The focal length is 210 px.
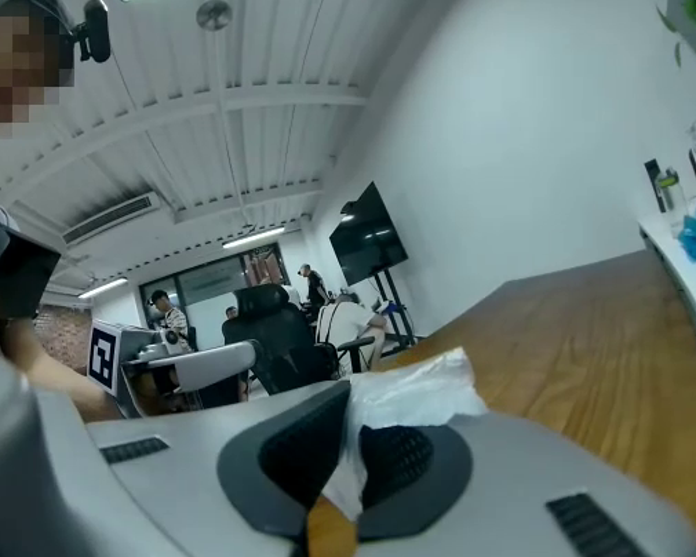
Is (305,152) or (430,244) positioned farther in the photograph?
(305,152)

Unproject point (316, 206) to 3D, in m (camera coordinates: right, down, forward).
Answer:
(-0.599, -1.359, 3.741)

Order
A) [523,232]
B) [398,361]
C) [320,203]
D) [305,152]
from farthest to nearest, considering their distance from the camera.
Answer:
[320,203], [305,152], [523,232], [398,361]

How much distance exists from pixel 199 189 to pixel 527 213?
3.340 metres

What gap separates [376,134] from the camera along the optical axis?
1.754 m

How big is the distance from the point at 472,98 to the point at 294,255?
3.835 meters

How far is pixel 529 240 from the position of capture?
3.127ft

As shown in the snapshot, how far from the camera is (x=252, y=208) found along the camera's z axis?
10.600 ft

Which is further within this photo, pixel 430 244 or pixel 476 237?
pixel 430 244

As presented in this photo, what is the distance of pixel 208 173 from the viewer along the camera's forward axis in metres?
2.066

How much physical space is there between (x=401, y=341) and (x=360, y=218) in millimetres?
1349

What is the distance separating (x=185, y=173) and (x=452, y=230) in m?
2.834

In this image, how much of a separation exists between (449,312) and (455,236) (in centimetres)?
68.6

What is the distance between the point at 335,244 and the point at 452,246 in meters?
1.394

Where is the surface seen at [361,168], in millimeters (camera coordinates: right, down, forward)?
(154, -1242, 2172)

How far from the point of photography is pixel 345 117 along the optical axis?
2.028 metres

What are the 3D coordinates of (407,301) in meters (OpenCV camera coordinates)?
(0.653, 0.253, 2.229)

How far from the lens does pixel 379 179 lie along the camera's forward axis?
6.455 ft

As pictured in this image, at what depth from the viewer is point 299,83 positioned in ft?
4.632

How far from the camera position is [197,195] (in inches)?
91.82

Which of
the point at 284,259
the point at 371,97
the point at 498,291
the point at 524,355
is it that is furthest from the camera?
the point at 284,259

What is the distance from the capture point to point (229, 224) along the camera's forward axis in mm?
3345
